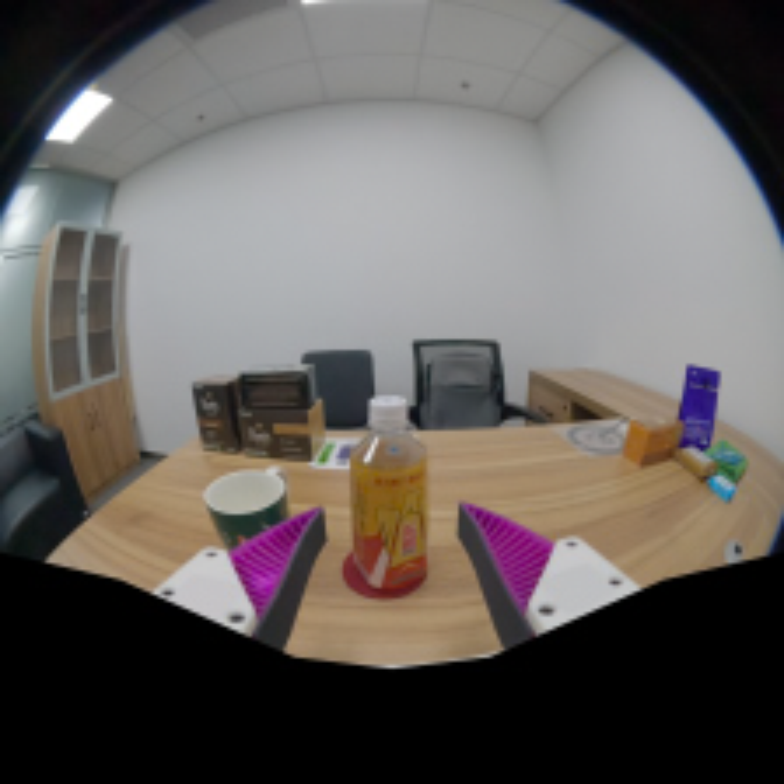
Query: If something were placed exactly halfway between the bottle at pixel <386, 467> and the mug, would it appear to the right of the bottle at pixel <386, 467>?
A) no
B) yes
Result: A
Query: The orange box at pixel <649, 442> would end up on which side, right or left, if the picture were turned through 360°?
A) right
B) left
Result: A
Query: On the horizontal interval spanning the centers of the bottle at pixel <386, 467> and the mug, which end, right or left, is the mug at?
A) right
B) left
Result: B
